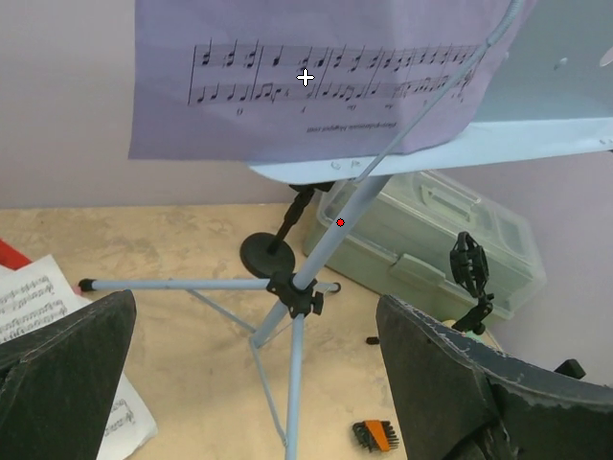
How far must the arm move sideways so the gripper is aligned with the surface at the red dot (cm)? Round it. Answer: 7 centimeters to the right.
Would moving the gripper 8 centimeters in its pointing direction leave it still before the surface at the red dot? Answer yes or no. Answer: Yes.
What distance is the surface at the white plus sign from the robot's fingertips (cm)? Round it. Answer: 9 centimeters.
